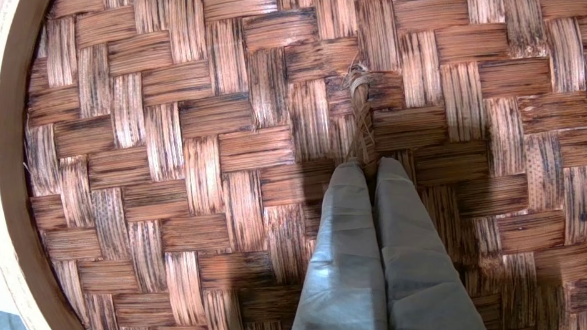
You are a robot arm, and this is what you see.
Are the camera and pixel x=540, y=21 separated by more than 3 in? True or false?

true

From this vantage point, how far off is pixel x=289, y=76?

From where the picture was taken, pixel x=289, y=76 is about 5.5 in away.

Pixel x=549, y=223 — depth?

Seen from the camera, pixel x=549, y=223 lies at a depth of 5.2 in.

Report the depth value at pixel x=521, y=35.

The scene depth at pixel x=521, y=35 is 5.0 in.

